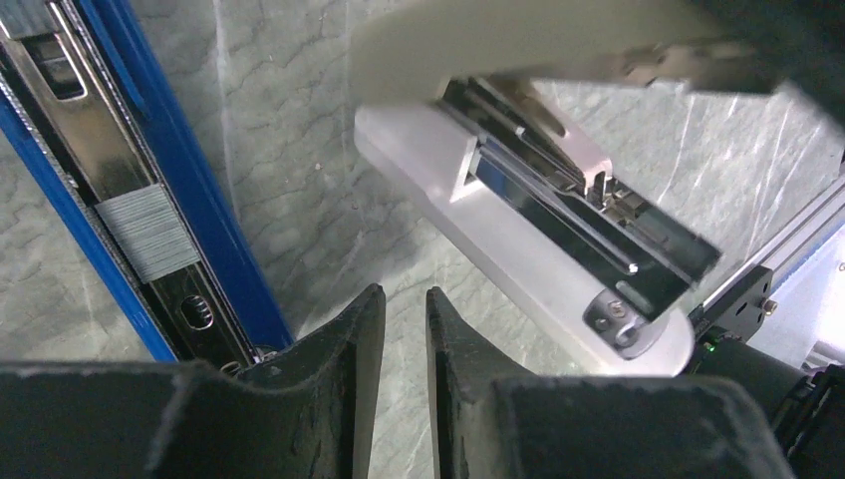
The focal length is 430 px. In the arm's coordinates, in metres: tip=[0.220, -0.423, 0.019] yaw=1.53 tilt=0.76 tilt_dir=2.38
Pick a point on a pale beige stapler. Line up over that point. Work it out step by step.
Pale beige stapler: at (518, 239)
Where the gripper would land: (385, 278)
Offset right in the picture ≈ 0.002 m
Offset up in the picture ≈ 0.035 m
Picture right, in the arm's axes = (cos(yaw), sin(yaw)) = (cos(1.53), sin(1.53)) = (0.041, 0.999)
Picture up, in the arm's axes = (-sin(yaw), cos(yaw)) = (-0.999, 0.041)
Move = offset right × picture right + offset up × picture up = 0.002 × (0.041, 0.999) + 0.035 × (-0.999, 0.041) = (-0.035, 0.003) m
New position = tip + move = (0.220, -0.423) + (-0.035, 0.003) = (0.185, -0.420) m
Length of the move = √((-0.035)² + 0.003²) = 0.035 m
Lined up to begin with (within 0.02 m)? 0.035 ≥ 0.02, so no
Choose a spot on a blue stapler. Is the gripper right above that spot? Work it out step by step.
Blue stapler: at (214, 230)
Where the gripper would land: (385, 278)
Offset right in the picture ≈ -0.055 m
Offset up in the picture ≈ 0.030 m
Picture right, in the arm's axes = (cos(yaw), sin(yaw)) = (cos(1.53), sin(1.53)) = (0.041, 0.999)
Picture up, in the arm's axes = (-sin(yaw), cos(yaw)) = (-0.999, 0.041)
Move = offset right × picture right + offset up × picture up = -0.055 × (0.041, 0.999) + 0.030 × (-0.999, 0.041) = (-0.032, -0.054) m
New position = tip + move = (0.220, -0.423) + (-0.032, -0.054) = (0.188, -0.477) m
Length of the move = √((-0.032)² + (-0.054)²) = 0.063 m
Lined up (within 0.02 m)? 0.063 ≥ 0.02, so no
